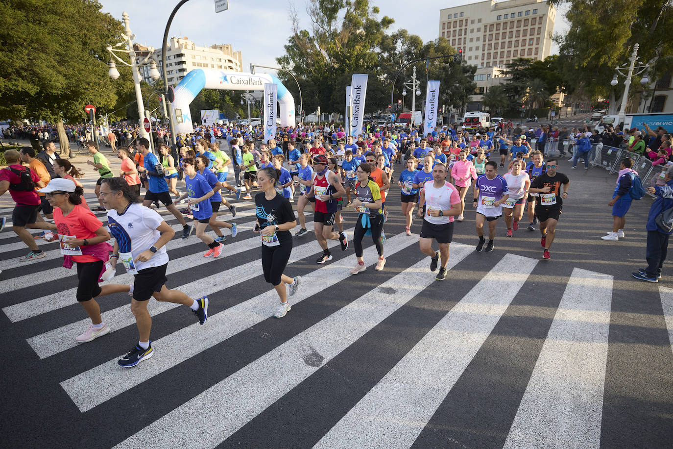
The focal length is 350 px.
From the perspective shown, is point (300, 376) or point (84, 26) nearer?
point (300, 376)

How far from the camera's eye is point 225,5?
11328 mm

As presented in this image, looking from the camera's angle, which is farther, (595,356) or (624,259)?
(624,259)

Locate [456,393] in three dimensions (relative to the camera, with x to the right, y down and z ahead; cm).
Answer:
(119, 168, 347)

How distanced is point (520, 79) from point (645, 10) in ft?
145

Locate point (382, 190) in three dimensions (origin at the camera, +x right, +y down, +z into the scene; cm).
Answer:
(89, -65, 682)

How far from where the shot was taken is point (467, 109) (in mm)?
50969

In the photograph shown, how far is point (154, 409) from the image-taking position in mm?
3277

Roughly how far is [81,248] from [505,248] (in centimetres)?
750

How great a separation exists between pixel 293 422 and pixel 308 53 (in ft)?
187

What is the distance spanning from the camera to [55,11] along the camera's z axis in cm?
1841

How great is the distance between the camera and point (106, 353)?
4.10m

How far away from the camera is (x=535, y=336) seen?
4.42 meters

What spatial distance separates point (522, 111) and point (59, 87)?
6236 centimetres

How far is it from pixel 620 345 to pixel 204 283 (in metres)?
5.95

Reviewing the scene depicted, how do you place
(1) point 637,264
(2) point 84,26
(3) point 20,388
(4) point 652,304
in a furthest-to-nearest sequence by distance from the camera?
(2) point 84,26, (1) point 637,264, (4) point 652,304, (3) point 20,388

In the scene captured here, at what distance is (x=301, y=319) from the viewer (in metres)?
4.80

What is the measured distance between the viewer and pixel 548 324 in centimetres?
468

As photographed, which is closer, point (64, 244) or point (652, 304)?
point (64, 244)

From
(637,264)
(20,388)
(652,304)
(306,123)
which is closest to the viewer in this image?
(20,388)

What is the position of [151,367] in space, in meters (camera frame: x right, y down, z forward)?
(-2.04, 1.58, 3.85)

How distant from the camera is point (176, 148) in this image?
15.8 metres

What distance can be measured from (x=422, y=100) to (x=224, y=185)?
6016 cm
